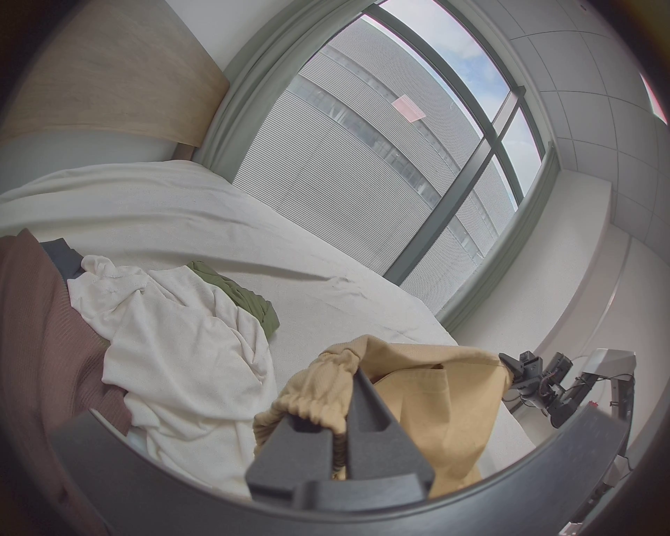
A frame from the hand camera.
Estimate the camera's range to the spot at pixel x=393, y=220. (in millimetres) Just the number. 1303
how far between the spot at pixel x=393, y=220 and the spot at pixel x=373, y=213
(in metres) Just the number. 0.177
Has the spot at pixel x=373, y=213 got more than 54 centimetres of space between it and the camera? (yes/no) Yes.
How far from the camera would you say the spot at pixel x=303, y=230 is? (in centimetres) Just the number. 97.7
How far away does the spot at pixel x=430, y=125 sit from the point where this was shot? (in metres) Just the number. 1.018
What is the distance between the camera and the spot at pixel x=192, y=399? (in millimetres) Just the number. 94
